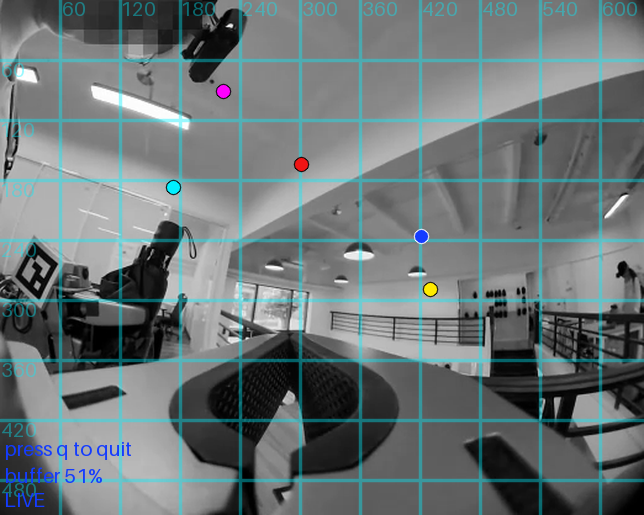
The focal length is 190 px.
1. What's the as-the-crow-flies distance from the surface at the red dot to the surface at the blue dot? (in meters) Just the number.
5.38
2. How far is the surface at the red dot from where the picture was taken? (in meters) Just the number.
1.92
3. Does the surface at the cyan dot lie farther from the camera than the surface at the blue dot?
nope
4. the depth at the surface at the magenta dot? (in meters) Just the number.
1.70
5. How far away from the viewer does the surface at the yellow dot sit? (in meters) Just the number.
6.28
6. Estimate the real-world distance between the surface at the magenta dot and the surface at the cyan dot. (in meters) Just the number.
1.64
